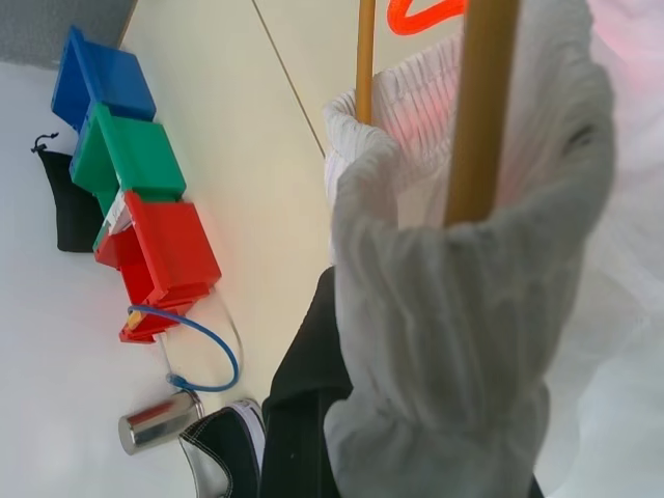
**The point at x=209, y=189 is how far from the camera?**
About 50.4 cm from the camera.

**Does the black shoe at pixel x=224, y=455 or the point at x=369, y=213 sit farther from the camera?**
That's the black shoe at pixel x=224, y=455.

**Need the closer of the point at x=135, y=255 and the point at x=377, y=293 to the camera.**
Going with the point at x=377, y=293.

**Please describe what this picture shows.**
The picture shows a close view of whitish ribbed fabric around wooden rods above a pale surface, with colourful plastic bins, a blue cable and other items at the left.

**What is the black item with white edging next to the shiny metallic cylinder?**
A shoe.

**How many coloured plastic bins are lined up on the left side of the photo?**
There are three coloured plastic bins.

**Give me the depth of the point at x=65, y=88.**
63.8 cm.

